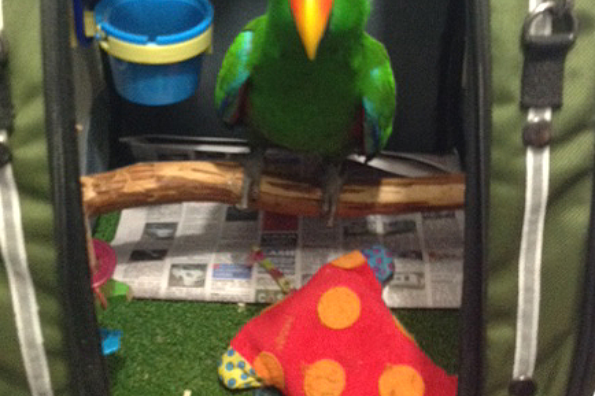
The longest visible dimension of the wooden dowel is 277 millimetres.
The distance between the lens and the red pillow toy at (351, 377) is 798 millimetres.
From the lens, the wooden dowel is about 838 millimetres away.
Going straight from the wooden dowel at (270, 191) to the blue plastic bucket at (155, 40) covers 138 millimetres.
